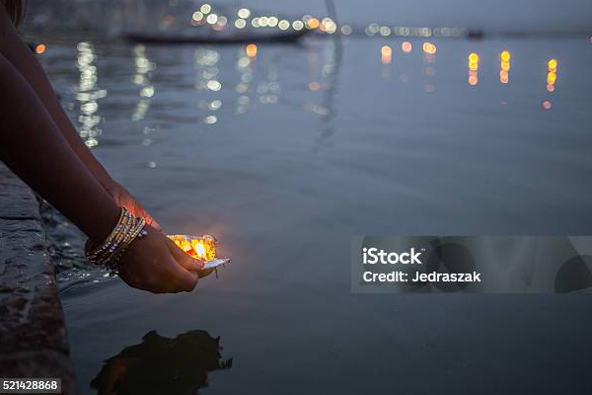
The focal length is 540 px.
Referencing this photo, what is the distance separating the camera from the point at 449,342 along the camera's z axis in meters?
2.40

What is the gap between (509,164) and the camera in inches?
251

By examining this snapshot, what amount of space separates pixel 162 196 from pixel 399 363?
2934mm

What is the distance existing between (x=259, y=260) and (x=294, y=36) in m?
64.3

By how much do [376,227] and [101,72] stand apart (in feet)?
65.9

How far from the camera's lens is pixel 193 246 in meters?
2.24

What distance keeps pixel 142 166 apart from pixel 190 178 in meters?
0.75

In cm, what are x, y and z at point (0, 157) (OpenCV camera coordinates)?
(-77, -10, 142)

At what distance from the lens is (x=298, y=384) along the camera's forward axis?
205 cm

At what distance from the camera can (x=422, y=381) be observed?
2089 mm

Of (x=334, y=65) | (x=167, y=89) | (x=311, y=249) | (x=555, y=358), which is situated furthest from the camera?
(x=334, y=65)

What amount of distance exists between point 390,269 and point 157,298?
1.25 meters

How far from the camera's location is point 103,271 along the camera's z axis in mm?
2887

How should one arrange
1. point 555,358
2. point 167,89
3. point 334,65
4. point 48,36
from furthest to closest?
point 48,36
point 334,65
point 167,89
point 555,358

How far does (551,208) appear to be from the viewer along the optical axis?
180 inches

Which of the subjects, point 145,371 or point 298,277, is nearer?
point 145,371

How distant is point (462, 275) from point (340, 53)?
54109 mm

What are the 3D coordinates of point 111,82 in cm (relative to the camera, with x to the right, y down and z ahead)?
(-596, -372, 1757)

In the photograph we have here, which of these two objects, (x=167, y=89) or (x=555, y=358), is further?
(x=167, y=89)

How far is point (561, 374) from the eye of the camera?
214 centimetres

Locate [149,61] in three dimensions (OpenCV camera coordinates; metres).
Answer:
(-8.29, -7.67, 30.70)

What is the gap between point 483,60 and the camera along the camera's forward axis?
40288 millimetres

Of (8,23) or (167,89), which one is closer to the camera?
(8,23)
